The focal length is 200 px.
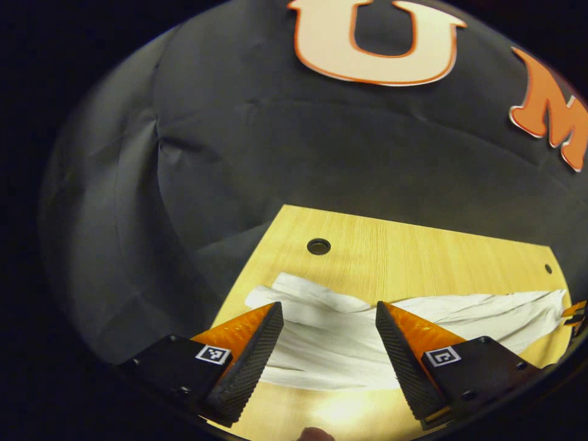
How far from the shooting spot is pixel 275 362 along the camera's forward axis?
23.6 cm

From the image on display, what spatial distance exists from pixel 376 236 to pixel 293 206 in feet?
0.818

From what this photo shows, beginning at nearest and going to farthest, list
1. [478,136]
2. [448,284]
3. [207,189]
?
[478,136] < [448,284] < [207,189]

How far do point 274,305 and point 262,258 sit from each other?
30.9 cm

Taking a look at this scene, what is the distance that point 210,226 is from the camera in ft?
1.864

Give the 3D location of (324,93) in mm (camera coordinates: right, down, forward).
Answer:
(40, -257, 277)

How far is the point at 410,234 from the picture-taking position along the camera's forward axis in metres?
0.454

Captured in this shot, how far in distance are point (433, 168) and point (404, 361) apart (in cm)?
40.3

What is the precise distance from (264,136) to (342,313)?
0.421 metres

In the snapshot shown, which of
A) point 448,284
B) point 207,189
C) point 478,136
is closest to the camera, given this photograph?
point 478,136

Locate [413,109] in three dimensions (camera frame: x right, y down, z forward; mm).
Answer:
(194, -225, 243)

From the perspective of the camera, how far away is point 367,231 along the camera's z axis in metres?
0.481

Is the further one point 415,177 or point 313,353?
point 415,177

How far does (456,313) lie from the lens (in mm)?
248

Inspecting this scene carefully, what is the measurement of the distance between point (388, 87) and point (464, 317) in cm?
52.1

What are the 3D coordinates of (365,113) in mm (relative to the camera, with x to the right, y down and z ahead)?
(117, -221, 284)

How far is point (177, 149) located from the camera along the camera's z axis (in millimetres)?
420

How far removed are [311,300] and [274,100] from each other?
1.398ft

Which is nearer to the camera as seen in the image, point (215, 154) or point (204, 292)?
point (215, 154)

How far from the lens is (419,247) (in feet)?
1.379

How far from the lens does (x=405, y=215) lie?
45.0 cm

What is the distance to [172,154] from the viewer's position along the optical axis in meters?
0.421

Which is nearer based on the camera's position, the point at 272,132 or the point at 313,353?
the point at 313,353
